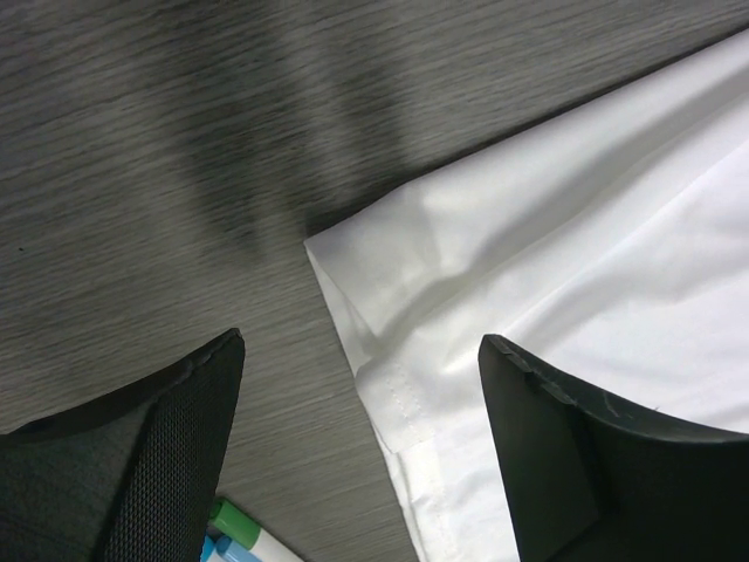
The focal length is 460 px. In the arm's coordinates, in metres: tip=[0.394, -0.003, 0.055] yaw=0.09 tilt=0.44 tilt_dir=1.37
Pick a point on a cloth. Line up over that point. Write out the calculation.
Cloth: pixel (586, 240)
Where the gripper would land: (352, 284)
Error right in the picture ≈ 0.100 m
Error up in the picture ≈ 0.013 m
Picture right, in the arm's axes = (cos(yaw), sin(yaw)) = (cos(0.09), sin(0.09)) = (0.996, 0.090)
Picture up, in the arm's axes = (-sin(yaw), cos(yaw)) = (-0.090, 0.996)
Move = error right × picture right + error up × picture up = 0.100 × (0.996, 0.090) + 0.013 × (-0.090, 0.996) = (0.098, 0.022) m
New position = tip + move = (0.394, -0.003) + (0.098, 0.022) = (0.492, 0.019) m
Length of the move = √(0.098² + 0.022²) = 0.100 m
Lined up to begin with (within 0.02 m)? 0.100 ≥ 0.02, so no
